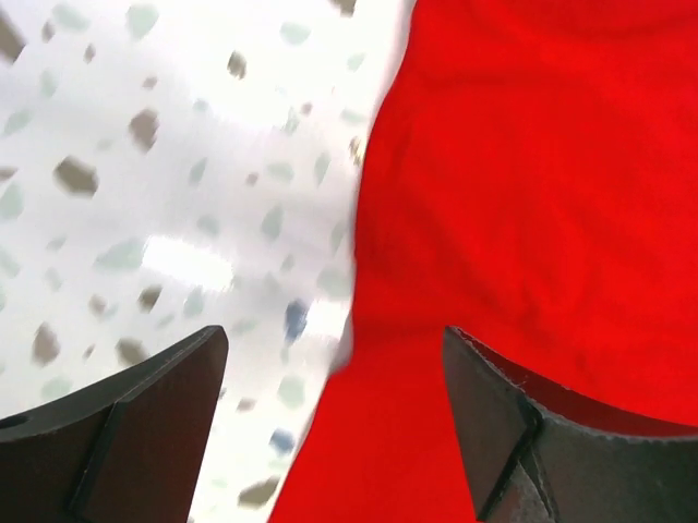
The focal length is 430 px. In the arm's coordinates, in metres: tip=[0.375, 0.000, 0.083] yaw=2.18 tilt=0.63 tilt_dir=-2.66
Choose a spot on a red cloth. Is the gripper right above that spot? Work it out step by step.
Red cloth: at (527, 217)
Spot straight below the gripper: (325, 282)
Error right in the image ≈ 0.104 m
Error up in the image ≈ 0.034 m
Image right, in the arm's axes = (cos(yaw), sin(yaw)) = (cos(2.18), sin(2.18)) = (-0.572, 0.820)
Image up, in the arm's axes = (-sin(yaw), cos(yaw)) = (-0.820, -0.572)
Move = error right × image right + error up × image up = 0.104 × (-0.572, 0.820) + 0.034 × (-0.820, -0.572) = (-0.087, 0.066) m
New position = tip + move = (0.375, 0.000) + (-0.087, 0.066) = (0.288, 0.066) m
Distance to move = √((-0.087)² + 0.066²) = 0.109 m
Lined up (within 0.02 m)? 0.109 ≥ 0.02, so no
